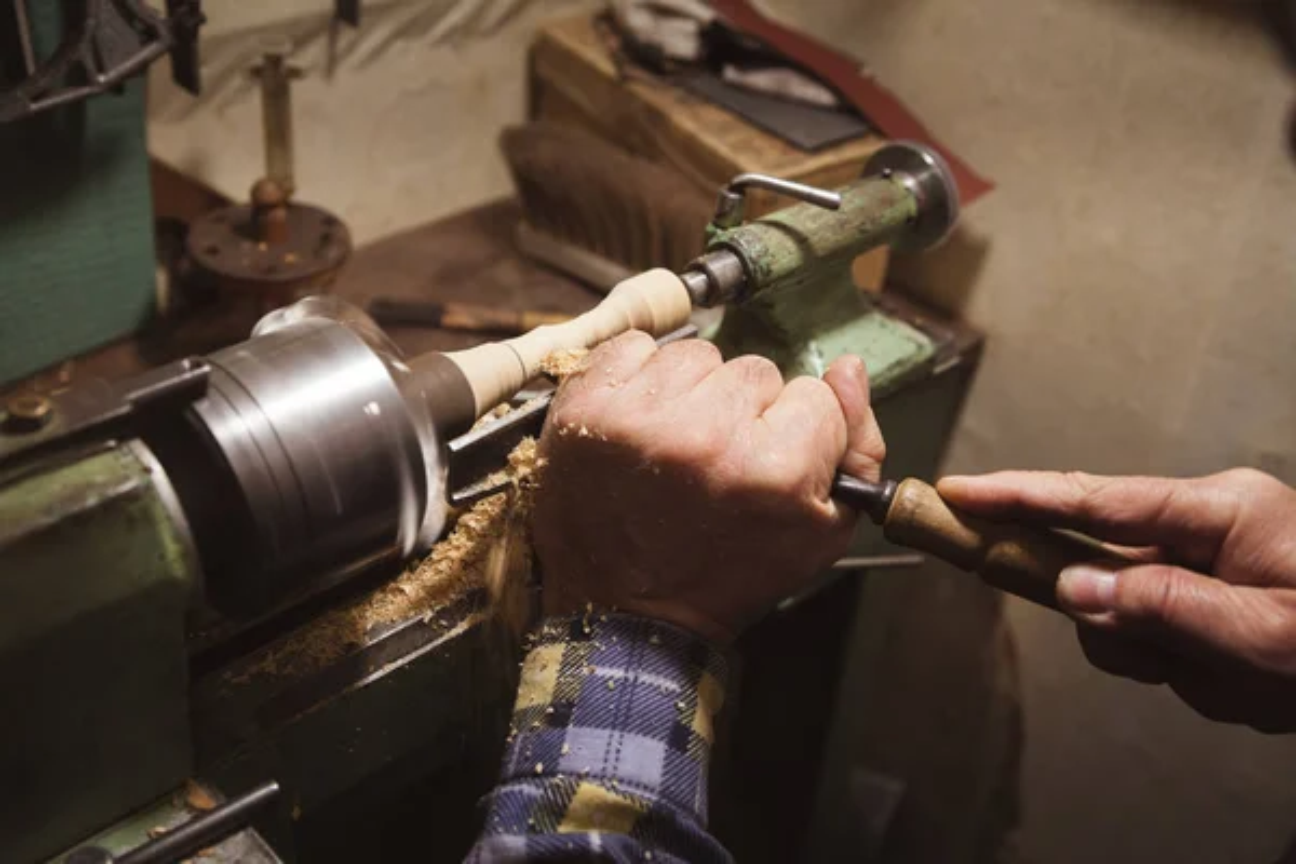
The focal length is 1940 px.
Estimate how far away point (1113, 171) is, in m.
1.43
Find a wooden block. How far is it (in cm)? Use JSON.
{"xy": [679, 128], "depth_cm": 146.4}
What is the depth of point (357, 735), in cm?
105.6
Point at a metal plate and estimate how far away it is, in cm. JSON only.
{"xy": [271, 260], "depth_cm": 129.3}
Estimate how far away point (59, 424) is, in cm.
89.4
